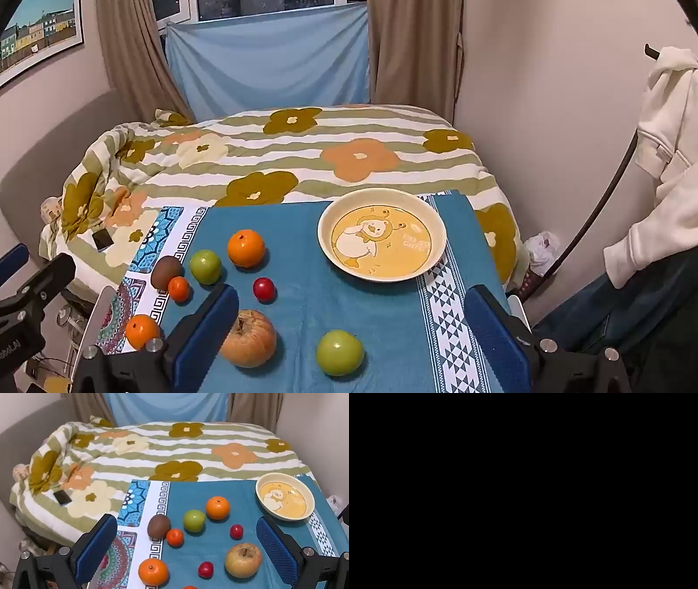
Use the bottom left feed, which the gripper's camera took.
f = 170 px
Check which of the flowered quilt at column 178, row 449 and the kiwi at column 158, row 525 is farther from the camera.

flowered quilt

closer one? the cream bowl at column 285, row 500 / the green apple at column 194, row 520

green apple

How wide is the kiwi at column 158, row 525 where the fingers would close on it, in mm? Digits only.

53

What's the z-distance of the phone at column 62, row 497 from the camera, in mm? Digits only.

669

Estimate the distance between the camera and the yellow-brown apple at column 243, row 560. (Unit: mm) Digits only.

247

